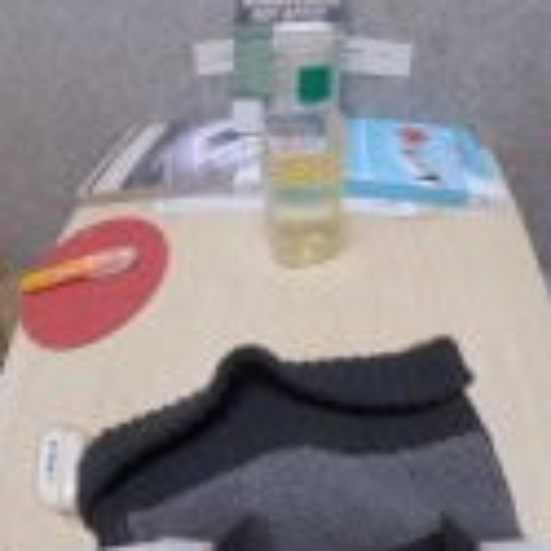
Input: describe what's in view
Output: A light wood table with a dark grey knitted item, a bottle of yellowish liquid, a red disc with an orange pen-like item on it, a small white case and some books at the back.
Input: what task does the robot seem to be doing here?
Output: Not certain, but the gripper is right at the knitted fabric, so probably handling or folding it.
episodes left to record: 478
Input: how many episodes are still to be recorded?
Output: 478 episodes
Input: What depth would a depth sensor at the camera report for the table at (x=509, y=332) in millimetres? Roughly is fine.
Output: 269 mm
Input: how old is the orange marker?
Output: Can't tell its age from a photo.
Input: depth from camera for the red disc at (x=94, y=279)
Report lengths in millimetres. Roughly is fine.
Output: 350 mm
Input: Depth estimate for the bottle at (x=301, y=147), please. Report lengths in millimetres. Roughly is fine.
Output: 262 mm
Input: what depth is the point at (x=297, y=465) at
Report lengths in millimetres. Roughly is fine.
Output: 174 mm
